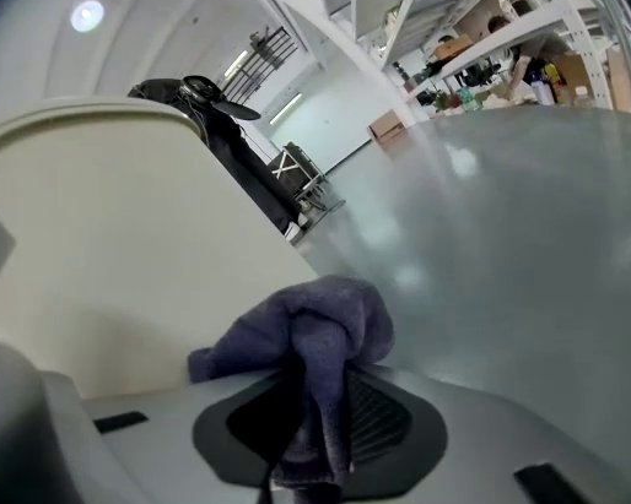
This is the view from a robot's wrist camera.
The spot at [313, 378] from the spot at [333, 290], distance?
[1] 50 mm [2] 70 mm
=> 1
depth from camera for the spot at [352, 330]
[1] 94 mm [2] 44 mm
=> 1
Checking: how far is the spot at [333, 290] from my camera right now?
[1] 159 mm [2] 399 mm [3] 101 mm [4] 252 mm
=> 3
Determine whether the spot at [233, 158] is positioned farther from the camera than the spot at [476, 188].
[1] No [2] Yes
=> 2
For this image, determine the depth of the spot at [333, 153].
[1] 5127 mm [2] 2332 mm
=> 1
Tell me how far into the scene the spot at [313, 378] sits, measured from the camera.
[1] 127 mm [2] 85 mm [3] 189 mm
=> 2
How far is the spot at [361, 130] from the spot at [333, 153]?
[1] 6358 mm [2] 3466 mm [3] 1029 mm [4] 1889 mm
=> 3
